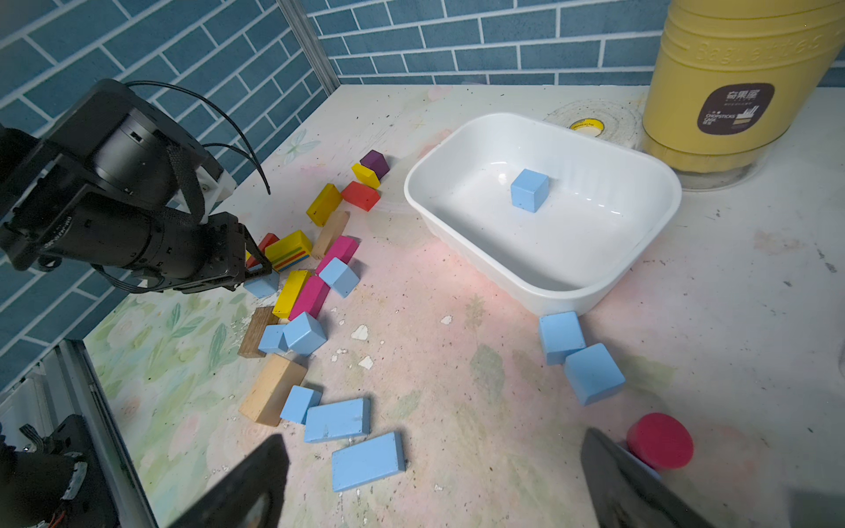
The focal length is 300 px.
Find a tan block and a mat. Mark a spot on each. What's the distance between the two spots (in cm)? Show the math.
Tan block: at (272, 388), depth ~ 30.3 cm
Mat: at (457, 365), depth ~ 28.6 cm
Offset across the image ~ 18.9 cm
Depth offset = 30.3 - 28.6 = 1.7 cm
Total distance = sqrt(offset across the image**2 + depth offset**2) = sqrt(18.9**2 + 1.7**2) = 19.0 cm
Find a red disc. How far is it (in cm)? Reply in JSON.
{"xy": [659, 441], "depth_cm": 18.8}
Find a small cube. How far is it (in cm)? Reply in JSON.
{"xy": [299, 401], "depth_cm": 30.1}
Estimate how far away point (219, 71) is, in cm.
59.5
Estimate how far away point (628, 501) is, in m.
0.07
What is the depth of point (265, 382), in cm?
30.8
